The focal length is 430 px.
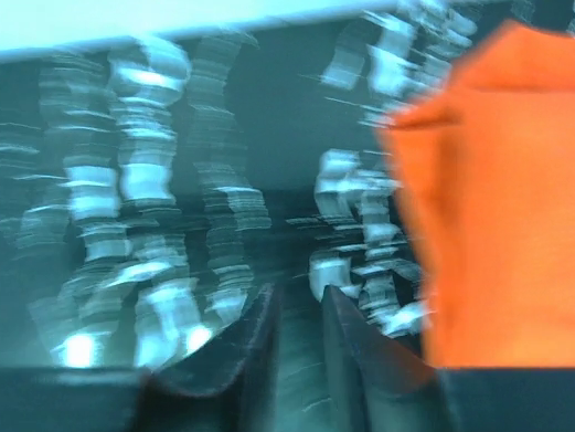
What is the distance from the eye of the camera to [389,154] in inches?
8.57

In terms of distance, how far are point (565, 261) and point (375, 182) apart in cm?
9.1

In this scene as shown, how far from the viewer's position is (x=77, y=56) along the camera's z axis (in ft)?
0.849

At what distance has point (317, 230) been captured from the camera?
0.224 meters

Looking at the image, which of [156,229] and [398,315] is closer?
[398,315]

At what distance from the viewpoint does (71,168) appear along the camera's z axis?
25.6 centimetres

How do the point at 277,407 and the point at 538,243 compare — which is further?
the point at 277,407

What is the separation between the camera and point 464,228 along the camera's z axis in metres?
0.180

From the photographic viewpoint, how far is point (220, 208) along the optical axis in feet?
0.772

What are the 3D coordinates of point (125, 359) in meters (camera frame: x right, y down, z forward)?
(-0.092, 0.081, 0.243)

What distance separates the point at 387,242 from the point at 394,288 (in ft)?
0.077

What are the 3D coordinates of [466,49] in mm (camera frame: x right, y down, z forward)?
(88, -82, 212)

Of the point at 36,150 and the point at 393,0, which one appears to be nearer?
the point at 393,0

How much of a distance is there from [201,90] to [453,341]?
0.182 m

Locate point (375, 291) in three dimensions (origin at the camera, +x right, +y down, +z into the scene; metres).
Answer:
(0.045, 0.038, 0.215)

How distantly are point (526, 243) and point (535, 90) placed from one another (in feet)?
0.238

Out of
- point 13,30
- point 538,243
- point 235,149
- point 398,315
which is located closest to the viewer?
point 538,243

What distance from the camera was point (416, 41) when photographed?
21.8 centimetres

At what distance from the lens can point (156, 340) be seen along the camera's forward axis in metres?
0.239

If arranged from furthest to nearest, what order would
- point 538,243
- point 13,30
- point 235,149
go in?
point 13,30 → point 235,149 → point 538,243

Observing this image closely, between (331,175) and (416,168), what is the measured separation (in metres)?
0.046

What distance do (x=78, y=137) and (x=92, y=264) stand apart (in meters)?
0.074

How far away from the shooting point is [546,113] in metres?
0.171
